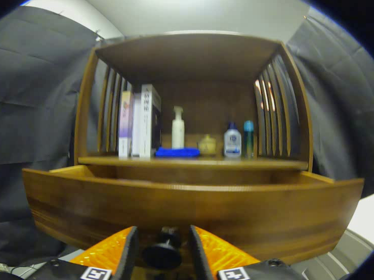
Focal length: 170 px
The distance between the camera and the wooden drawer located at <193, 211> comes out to 14.9 centimetres.
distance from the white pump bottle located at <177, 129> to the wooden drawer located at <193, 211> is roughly 44.7 centimetres
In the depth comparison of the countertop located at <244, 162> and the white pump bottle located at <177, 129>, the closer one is the countertop.
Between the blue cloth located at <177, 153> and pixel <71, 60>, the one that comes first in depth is the blue cloth located at <177, 153>.
